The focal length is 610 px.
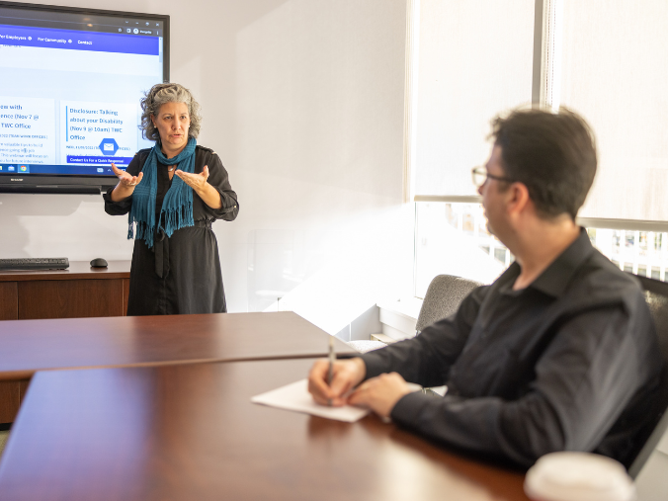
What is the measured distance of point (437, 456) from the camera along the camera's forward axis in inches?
38.9

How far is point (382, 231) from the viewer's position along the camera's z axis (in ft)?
14.2

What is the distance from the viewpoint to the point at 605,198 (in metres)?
2.45

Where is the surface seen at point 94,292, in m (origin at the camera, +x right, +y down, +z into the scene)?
(-1.27, 0.22, 3.27)

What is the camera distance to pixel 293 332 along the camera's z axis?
6.54ft

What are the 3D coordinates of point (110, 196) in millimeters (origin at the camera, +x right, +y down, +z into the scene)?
(-1010, -245, 2793)

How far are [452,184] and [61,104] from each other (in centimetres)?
236

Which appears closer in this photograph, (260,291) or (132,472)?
(132,472)

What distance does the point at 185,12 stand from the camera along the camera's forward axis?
385cm

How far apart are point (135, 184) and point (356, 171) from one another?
1.91 m

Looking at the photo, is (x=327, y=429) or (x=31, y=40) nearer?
(x=327, y=429)

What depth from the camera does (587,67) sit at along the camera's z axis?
253 cm

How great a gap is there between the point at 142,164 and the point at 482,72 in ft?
6.05

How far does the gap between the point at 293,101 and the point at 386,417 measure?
3282 mm

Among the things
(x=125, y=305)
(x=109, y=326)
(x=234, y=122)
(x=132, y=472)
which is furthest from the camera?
(x=234, y=122)

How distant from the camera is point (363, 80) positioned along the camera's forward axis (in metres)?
4.22

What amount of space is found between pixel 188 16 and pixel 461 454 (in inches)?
140

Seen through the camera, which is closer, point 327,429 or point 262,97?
point 327,429

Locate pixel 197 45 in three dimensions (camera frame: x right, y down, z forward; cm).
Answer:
(-86, -129, 388)

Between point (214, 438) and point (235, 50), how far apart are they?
11.0 feet

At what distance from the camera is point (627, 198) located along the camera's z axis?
2.35m

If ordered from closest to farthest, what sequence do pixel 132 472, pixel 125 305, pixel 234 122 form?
pixel 132 472
pixel 125 305
pixel 234 122

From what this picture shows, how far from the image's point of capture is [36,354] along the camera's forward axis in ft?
5.43
